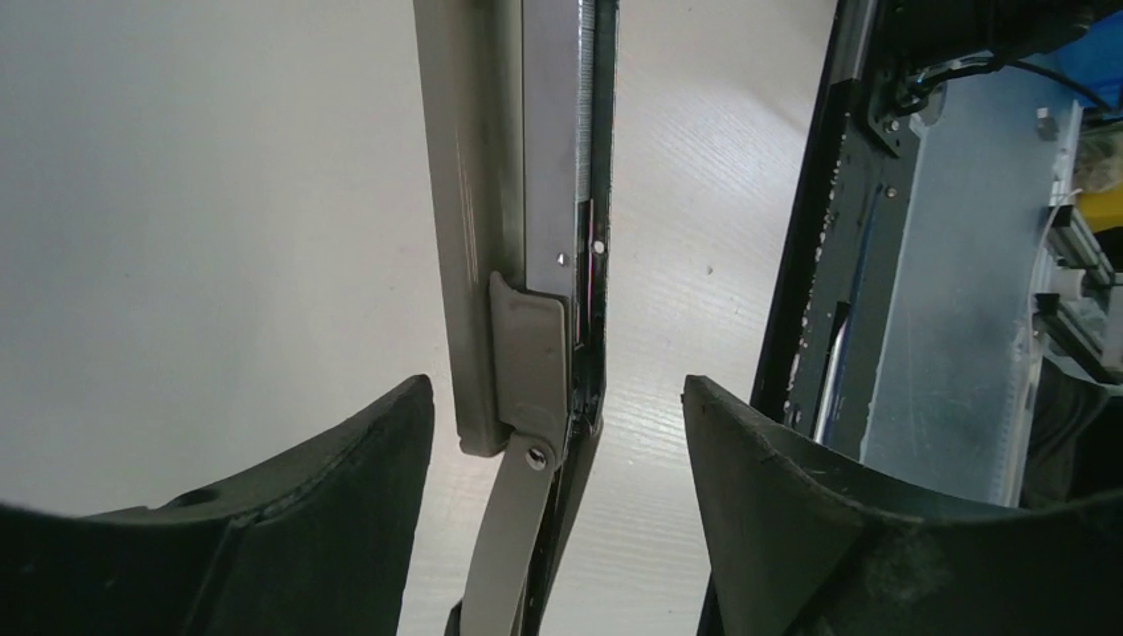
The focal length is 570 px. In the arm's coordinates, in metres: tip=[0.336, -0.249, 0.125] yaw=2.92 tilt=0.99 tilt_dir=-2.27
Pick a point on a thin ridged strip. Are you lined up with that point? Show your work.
Thin ridged strip: at (584, 107)
Spot straight below the gripper: (558, 389)
Offset right in the image ≈ -0.016 m, ignoring height (the point only appears right of the landing spot because of the viewpoint)
Offset up in the image ≈ 0.061 m
Image right, in the arm's axes = (cos(yaw), sin(yaw)) = (cos(2.92), sin(2.92)) = (-0.976, 0.220)
Image up, in the arm's axes = (-sin(yaw), cos(yaw)) = (-0.220, -0.976)
Move = offset right × image right + offset up × image up = -0.016 × (-0.976, 0.220) + 0.061 × (-0.220, -0.976) = (0.002, -0.063) m
New position = tip + move = (0.336, -0.249) + (0.002, -0.063) = (0.338, -0.312) m
Distance to move = √(0.002² + (-0.063)²) = 0.063 m
Lined up (within 0.02 m)? 0.063 ≥ 0.02, so no
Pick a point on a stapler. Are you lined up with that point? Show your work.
Stapler: at (491, 199)
Spot straight below the gripper: (558, 389)
Offset right in the image ≈ -0.024 m
Offset up in the image ≈ 0.046 m
Image right, in the arm's axes = (cos(yaw), sin(yaw)) = (cos(2.92), sin(2.92)) = (-0.976, 0.220)
Image up, in the arm's axes = (-sin(yaw), cos(yaw)) = (-0.220, -0.976)
Move = offset right × image right + offset up × image up = -0.024 × (-0.976, 0.220) + 0.046 × (-0.220, -0.976) = (0.013, -0.050) m
New position = tip + move = (0.336, -0.249) + (0.013, -0.050) = (0.349, -0.299) m
Distance to move = √(0.013² + (-0.050)²) = 0.052 m
Lined up (within 0.02 m)? 0.052 ≥ 0.02, so no
